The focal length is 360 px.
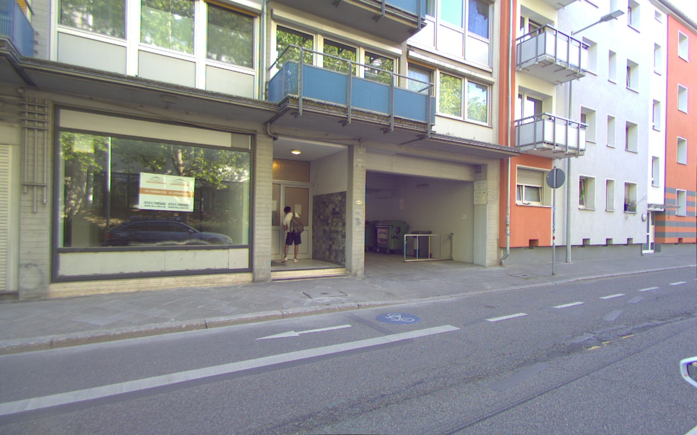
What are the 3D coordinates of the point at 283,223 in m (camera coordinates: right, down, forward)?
(-1.96, 0.11, 10.41)

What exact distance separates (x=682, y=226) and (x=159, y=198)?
85.5 ft

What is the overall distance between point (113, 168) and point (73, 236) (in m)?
5.17

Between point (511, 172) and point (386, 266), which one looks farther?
point (511, 172)

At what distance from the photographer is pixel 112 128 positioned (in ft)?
22.5

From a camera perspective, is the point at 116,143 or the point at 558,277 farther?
the point at 558,277

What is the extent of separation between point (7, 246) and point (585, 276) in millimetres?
13782

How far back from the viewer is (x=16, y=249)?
612 cm

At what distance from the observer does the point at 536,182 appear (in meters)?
13.7

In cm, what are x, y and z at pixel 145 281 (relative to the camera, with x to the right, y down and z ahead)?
(-413, 118, 717)

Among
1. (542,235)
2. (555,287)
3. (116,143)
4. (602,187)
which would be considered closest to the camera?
(116,143)

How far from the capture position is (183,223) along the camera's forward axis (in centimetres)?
2015

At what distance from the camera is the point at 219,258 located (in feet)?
25.8

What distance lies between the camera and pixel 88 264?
22.0 ft

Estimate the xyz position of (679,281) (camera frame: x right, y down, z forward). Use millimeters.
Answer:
(9062, 1616, 9852)

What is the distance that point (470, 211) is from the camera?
1284cm

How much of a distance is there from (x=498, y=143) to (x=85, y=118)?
34.2ft

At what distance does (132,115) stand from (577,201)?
16.5 meters

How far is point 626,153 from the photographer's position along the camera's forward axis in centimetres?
1677

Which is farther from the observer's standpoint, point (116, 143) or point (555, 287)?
point (555, 287)

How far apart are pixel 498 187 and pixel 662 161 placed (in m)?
13.1

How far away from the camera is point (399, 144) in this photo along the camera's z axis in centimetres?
1022

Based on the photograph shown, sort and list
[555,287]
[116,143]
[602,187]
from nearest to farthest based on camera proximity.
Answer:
1. [116,143]
2. [555,287]
3. [602,187]
